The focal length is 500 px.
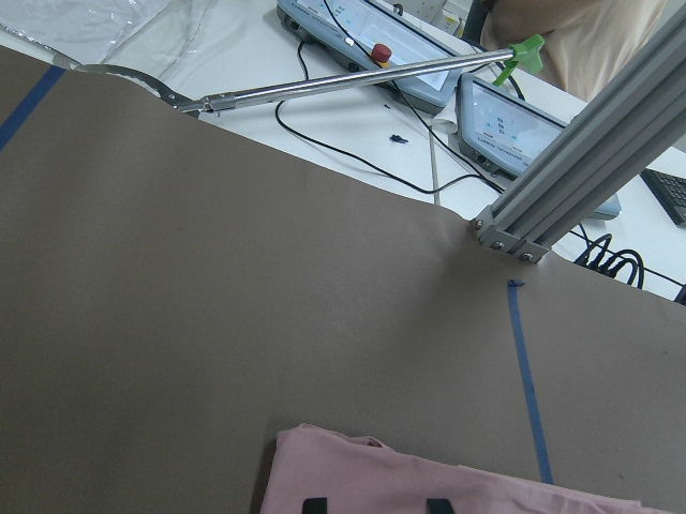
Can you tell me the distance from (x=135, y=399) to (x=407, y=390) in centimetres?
16.8

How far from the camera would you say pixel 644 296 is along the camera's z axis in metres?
0.53

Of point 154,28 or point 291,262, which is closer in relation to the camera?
point 291,262

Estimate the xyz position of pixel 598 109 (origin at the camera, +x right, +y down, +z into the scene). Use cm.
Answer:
(18.2, -10.8, 35.6)

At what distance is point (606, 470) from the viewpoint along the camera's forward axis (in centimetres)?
36.1

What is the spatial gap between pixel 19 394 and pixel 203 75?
476mm

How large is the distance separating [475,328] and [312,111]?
39.7cm

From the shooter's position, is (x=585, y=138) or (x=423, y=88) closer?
(x=585, y=138)

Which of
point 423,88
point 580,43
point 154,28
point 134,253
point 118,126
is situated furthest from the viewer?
point 580,43

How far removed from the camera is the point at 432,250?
0.43 metres

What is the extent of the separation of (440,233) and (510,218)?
6.1 cm

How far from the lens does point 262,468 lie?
0.26 metres

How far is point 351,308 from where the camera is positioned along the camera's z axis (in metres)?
0.35

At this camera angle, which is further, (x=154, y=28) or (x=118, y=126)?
(x=154, y=28)

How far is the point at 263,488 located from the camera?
0.849 ft

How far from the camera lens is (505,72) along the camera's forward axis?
0.92 m

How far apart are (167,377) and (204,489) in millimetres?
62

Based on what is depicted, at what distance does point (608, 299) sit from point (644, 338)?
0.05 metres

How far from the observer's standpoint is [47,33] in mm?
541

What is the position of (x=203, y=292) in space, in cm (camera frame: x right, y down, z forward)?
(-8.8, 2.1, 31.2)

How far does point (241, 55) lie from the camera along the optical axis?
67.3 cm

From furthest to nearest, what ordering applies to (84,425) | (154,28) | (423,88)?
(423,88) > (154,28) > (84,425)

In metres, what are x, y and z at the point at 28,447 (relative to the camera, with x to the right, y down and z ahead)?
(-0.144, 0.086, 0.227)
